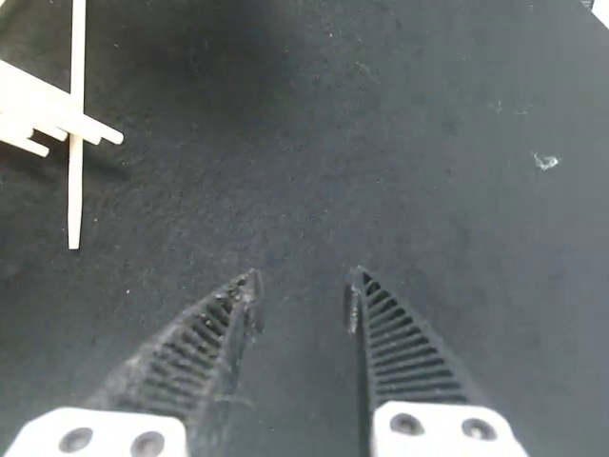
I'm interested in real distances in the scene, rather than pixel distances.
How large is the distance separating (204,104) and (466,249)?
0.19 m

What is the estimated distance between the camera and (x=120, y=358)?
210 millimetres

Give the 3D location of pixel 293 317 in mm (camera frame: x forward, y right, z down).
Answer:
(243, -3, 54)

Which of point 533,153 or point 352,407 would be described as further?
point 533,153

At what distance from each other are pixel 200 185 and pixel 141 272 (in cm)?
5.5

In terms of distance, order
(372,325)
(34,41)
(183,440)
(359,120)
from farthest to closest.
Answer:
(359,120) → (34,41) → (372,325) → (183,440)

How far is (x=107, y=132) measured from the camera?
219 mm

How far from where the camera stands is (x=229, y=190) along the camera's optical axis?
0.24 meters

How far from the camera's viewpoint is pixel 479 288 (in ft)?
0.95

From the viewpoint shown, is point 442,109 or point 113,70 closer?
point 113,70

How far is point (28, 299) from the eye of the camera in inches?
7.87

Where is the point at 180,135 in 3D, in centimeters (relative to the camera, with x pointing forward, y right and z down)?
(23.6, -6.5, -4.7)

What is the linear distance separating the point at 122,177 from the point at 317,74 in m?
0.14

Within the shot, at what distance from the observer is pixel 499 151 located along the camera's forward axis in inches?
12.51

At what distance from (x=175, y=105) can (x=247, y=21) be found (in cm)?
7.2

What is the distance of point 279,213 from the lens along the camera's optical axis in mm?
250

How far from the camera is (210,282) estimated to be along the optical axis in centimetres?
23.0

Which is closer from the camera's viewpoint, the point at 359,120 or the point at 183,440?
the point at 183,440

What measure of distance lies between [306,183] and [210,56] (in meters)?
0.09

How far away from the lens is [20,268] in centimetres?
20.1

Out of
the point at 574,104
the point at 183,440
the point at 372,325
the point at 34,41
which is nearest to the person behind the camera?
the point at 183,440

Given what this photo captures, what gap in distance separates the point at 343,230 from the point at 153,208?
0.360ft

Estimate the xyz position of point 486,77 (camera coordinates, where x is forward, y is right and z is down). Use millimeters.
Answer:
(325, 141, -108)
